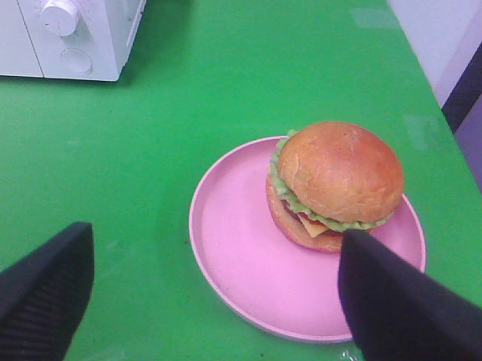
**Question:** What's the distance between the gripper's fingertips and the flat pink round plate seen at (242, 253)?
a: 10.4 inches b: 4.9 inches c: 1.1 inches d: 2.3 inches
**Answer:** a: 10.4 inches

